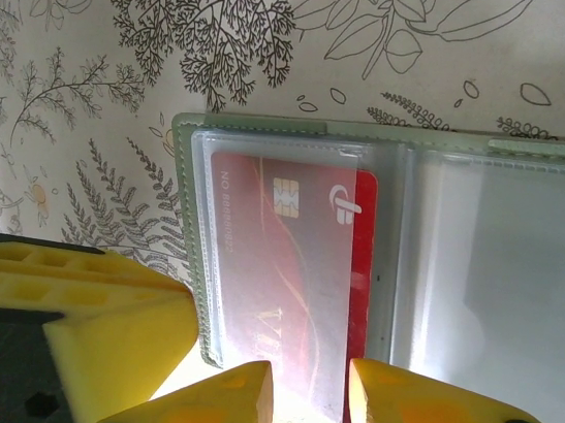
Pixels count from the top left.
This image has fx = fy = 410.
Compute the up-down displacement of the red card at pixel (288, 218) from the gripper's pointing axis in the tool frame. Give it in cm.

2.4cm up.

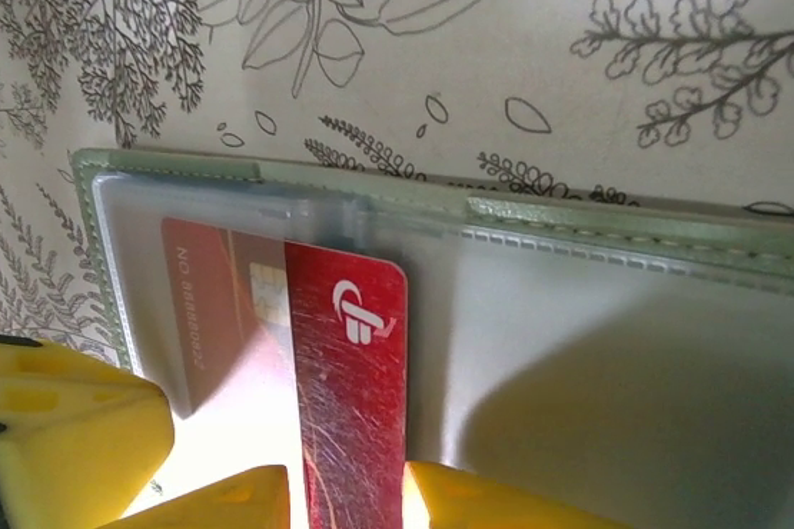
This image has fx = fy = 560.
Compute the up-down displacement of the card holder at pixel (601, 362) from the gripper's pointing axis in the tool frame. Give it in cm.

3.0cm up.

